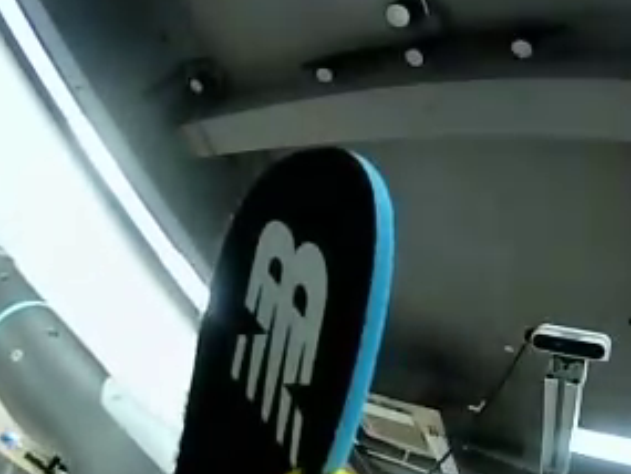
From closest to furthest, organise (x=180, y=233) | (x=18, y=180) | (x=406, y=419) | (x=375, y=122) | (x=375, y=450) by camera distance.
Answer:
(x=375, y=122) < (x=18, y=180) < (x=180, y=233) < (x=406, y=419) < (x=375, y=450)

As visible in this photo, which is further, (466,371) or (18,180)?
(466,371)

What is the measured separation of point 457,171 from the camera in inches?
96.32

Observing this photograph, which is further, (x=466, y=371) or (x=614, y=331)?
(x=466, y=371)

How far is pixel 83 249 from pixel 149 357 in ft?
3.37

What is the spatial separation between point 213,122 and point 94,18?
1183 millimetres

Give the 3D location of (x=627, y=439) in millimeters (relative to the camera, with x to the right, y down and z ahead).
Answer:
(1578, 945, 1783)

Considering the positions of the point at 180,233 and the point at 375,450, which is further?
the point at 375,450

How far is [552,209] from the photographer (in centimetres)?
220.2

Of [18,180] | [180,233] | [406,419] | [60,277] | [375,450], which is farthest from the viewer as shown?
[375,450]

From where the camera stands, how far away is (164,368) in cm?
353.5

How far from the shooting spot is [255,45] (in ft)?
8.70

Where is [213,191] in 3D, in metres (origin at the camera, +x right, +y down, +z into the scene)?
(-0.766, -0.356, 3.479)

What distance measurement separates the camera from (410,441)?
145.65 inches

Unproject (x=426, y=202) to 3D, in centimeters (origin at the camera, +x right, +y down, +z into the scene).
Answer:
(65.4, -21.3, 271.8)

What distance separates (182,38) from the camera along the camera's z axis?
9.658 ft

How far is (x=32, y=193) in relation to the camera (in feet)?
8.82

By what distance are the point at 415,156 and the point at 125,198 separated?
1827 millimetres

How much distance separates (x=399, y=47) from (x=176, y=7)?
1602 millimetres

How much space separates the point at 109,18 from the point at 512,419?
435.6 centimetres

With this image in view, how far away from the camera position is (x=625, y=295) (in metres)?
2.17

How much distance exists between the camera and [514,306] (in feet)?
9.06

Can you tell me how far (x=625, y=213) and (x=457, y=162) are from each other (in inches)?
36.71
